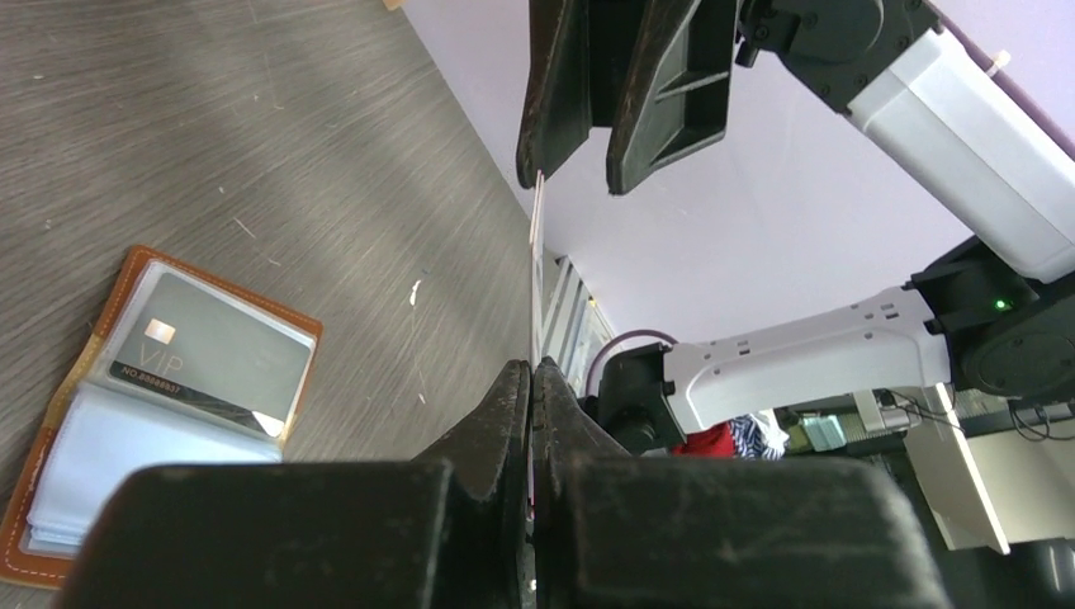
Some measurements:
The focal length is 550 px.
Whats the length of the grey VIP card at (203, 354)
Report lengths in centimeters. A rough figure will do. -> Approximately 8 cm.
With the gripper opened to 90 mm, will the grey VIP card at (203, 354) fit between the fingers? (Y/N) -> Y.
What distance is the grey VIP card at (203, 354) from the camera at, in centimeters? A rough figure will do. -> Approximately 26 cm.
